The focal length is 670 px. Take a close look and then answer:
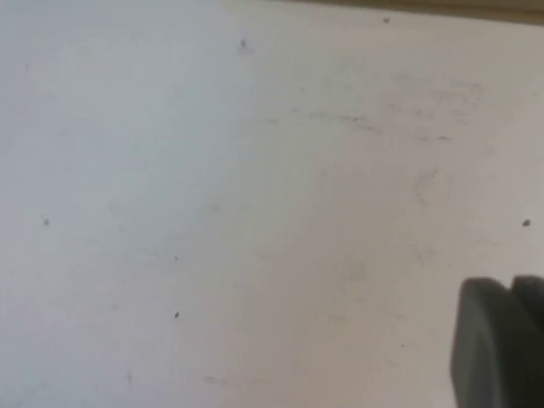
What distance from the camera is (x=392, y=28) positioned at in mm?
468

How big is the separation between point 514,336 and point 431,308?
10.79 inches

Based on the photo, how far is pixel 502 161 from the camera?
393mm

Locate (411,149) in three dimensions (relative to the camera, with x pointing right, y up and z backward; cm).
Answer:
(8.5, 3.3, -41.3)

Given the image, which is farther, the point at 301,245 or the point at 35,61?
the point at 35,61

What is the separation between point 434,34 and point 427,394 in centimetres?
24.1

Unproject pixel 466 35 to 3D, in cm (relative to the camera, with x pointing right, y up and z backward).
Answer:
(12.7, 11.1, -44.7)

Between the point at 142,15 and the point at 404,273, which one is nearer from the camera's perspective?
the point at 404,273

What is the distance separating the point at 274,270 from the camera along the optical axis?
0.40m

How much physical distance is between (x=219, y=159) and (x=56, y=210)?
4.74 inches

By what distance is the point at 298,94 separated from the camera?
1.508 ft

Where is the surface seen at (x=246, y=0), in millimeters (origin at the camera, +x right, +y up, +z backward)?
(-20, 158, -523)

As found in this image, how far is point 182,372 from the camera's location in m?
0.38

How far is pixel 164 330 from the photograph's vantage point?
393 millimetres

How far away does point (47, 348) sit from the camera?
0.41m

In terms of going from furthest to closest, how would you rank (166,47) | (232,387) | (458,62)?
1. (166,47)
2. (458,62)
3. (232,387)

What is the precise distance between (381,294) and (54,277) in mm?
212

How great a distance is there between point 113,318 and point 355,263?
15.0 cm

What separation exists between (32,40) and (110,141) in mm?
155

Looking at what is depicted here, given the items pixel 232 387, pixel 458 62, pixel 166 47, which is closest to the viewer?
pixel 232 387

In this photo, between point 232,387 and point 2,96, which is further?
point 2,96

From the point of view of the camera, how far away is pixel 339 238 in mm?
395

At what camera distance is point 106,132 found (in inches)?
19.32
